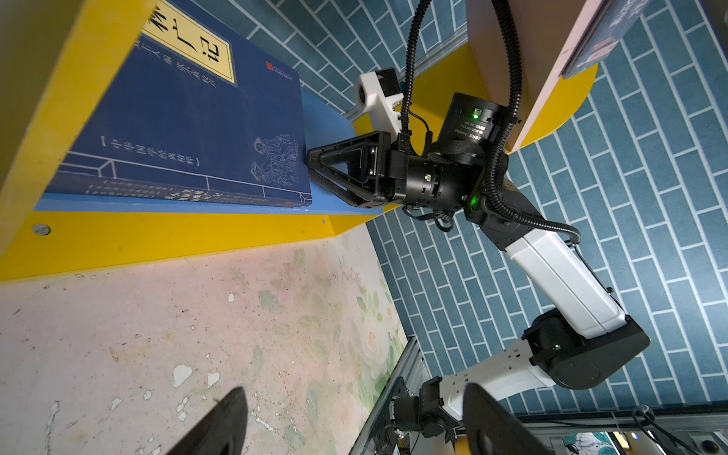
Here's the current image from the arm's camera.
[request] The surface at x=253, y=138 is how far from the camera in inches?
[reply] approximately 8.2 inches
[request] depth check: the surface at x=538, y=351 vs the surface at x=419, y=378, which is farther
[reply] the surface at x=419, y=378
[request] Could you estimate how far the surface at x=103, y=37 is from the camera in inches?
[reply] approximately 2.8 inches
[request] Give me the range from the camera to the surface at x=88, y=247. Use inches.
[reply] approximately 9.2 inches
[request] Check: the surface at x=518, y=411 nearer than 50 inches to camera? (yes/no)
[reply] yes
